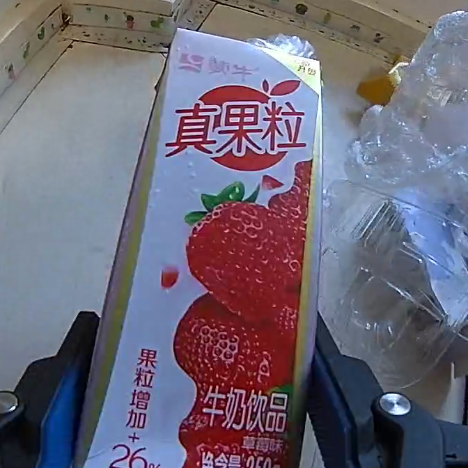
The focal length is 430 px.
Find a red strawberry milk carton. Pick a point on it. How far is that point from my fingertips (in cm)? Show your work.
Where the fingertips would meet: at (189, 325), depth ≈ 13.1 cm
Red strawberry milk carton: at (195, 406), depth ≈ 8.5 cm
Forward = object depth − fingertip depth = 8.5 − 13.1 = -4.6 cm
Right of the fingertips ≈ 0.1 cm
Down from the fingertips ≈ 0.6 cm
Total distance = √(forward² + right² + down²) = √((-4.6)² + 0.1² + 0.6²) = 4.6 cm
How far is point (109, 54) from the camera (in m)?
0.304
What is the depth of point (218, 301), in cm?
9.4
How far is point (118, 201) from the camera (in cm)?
24.0
